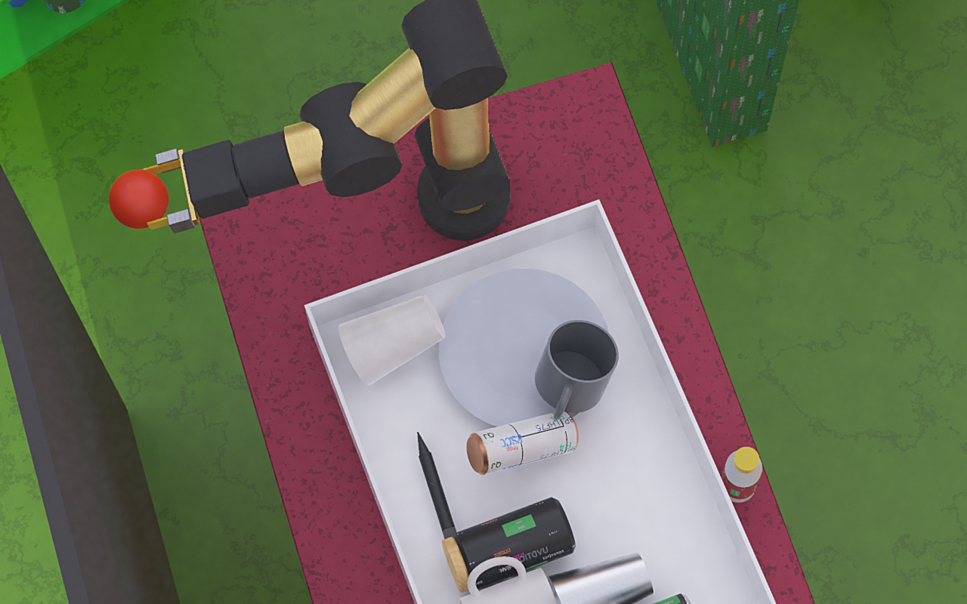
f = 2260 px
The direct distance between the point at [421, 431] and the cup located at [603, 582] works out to 1.0 feet.
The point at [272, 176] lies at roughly 8.6 feet from the camera.
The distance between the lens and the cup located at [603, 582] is 8.9 feet.
